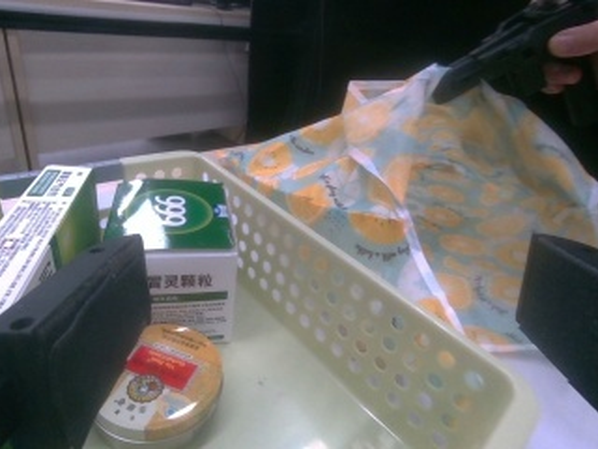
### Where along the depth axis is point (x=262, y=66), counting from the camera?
61.9 in.

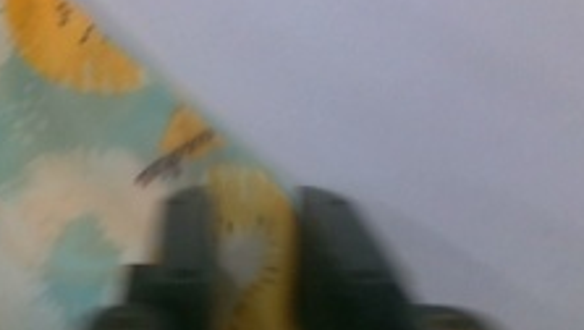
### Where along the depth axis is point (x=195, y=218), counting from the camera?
3.3 in.

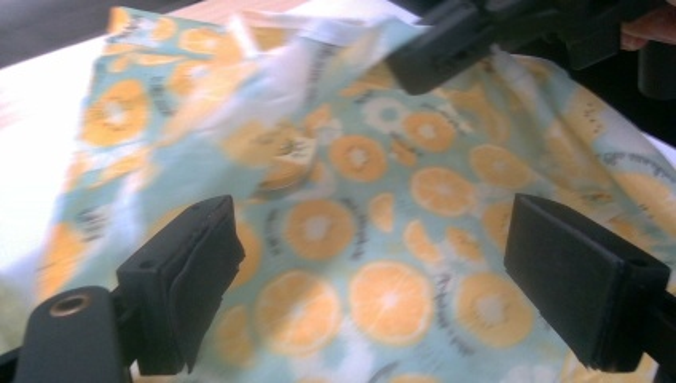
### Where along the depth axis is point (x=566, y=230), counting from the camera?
3.0 in.

